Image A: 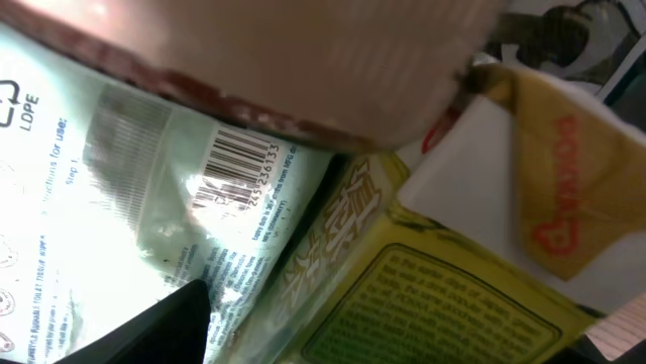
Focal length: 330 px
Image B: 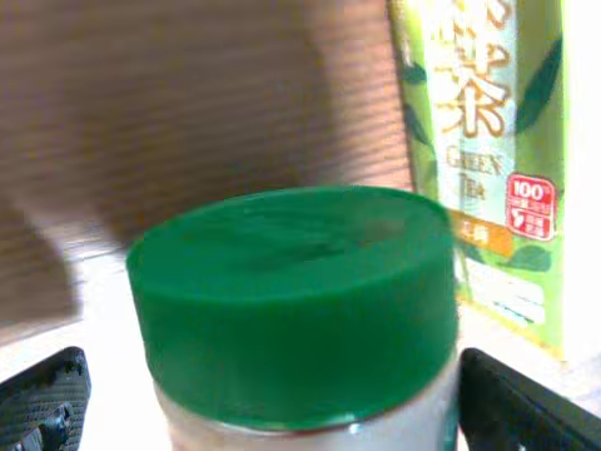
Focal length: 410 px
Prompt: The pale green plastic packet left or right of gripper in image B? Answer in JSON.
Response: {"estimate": "right"}

